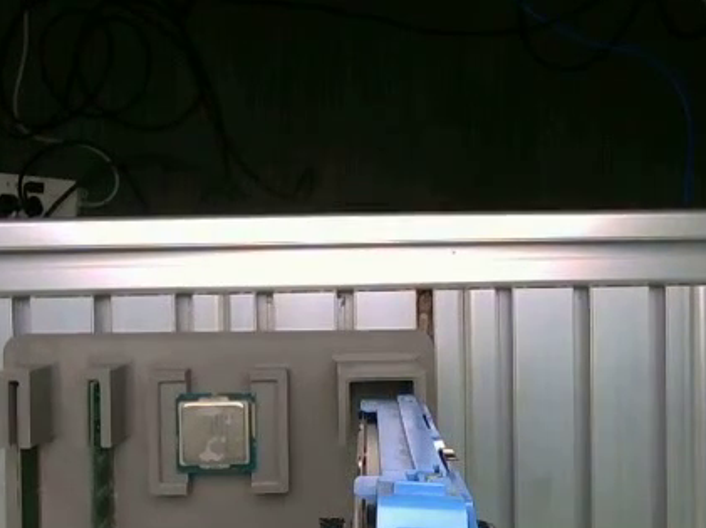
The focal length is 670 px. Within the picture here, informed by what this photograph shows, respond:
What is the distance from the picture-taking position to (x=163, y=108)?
116.5 cm

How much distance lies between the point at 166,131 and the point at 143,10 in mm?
213

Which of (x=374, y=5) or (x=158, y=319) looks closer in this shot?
(x=158, y=319)

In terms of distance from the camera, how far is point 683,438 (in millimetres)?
332

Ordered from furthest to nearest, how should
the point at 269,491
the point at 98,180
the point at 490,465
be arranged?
the point at 98,180, the point at 490,465, the point at 269,491

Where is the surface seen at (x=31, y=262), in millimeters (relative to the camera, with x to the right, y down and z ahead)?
(-158, -1, 329)

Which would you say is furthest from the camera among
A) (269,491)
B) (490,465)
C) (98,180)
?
(98,180)

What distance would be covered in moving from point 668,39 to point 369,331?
110.9 centimetres

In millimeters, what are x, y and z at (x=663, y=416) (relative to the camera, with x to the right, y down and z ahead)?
(160, 78, 332)

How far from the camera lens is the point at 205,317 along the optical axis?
0.329 m

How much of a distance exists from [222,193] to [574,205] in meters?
0.619

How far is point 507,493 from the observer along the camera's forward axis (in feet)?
1.081

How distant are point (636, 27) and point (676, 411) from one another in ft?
3.412

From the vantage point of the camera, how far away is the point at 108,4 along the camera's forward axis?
117.0 cm

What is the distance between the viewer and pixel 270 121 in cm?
116.5

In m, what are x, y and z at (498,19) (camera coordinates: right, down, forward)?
(0.257, -0.431, 1.174)

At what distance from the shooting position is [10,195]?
114.6 cm

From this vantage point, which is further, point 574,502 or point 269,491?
point 574,502

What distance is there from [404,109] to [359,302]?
35.06 inches

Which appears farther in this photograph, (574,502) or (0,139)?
(0,139)

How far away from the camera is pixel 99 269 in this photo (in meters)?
0.329

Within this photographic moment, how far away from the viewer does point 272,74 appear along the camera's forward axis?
116.7 centimetres

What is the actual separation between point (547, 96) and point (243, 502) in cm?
103.1
